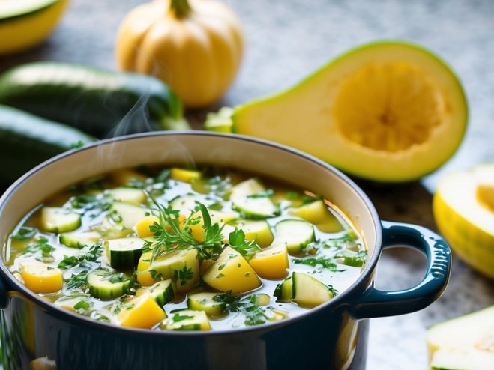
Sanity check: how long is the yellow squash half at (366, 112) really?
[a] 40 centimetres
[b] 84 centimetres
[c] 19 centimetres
[c] 19 centimetres
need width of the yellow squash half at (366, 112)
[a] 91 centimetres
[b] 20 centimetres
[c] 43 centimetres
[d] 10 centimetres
[d] 10 centimetres
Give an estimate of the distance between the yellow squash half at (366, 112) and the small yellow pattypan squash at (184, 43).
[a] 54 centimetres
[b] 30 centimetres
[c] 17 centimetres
[c] 17 centimetres
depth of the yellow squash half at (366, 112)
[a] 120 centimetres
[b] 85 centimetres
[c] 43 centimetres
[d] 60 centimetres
[a] 120 centimetres
